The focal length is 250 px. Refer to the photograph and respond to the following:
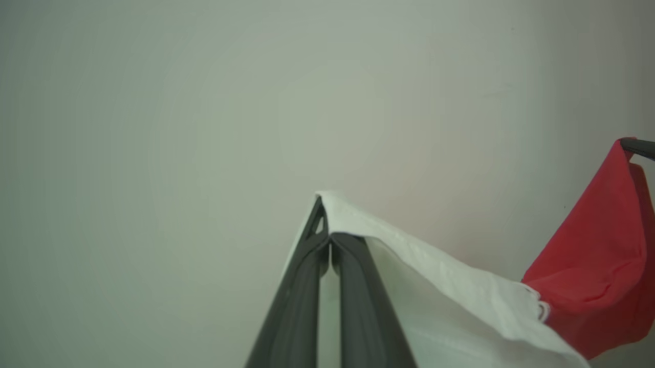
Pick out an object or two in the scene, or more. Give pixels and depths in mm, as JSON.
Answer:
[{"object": "pale wall", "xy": [204, 128], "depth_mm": 353}]

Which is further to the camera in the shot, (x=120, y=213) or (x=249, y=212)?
(x=249, y=212)

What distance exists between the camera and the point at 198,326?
312 mm

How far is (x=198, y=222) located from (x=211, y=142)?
0.371 feet

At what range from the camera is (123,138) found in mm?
319

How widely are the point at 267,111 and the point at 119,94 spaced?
0.194 meters

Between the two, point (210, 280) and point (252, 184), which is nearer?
point (210, 280)

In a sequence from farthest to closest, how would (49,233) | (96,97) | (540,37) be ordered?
(540,37) → (96,97) → (49,233)

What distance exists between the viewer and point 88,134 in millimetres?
312

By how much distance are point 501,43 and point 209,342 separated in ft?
2.218

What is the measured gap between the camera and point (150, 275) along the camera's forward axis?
296 millimetres

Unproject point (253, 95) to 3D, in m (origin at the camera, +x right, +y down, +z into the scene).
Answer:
(-0.107, -0.121, 0.373)

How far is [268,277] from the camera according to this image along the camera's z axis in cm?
37.0

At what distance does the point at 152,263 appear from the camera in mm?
297

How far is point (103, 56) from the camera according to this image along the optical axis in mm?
317

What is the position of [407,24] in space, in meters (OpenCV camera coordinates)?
(0.139, -0.258, 0.417)

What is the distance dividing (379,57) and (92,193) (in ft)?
1.475

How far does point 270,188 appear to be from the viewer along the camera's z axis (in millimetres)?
384
